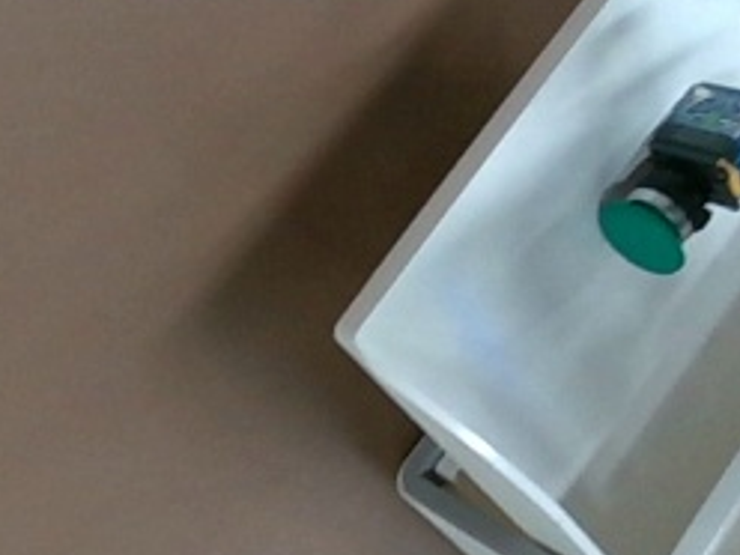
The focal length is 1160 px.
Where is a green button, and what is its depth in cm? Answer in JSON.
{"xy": [643, 234], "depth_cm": 44.2}
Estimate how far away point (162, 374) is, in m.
0.450
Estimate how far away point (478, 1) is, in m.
0.494
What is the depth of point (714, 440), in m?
0.508
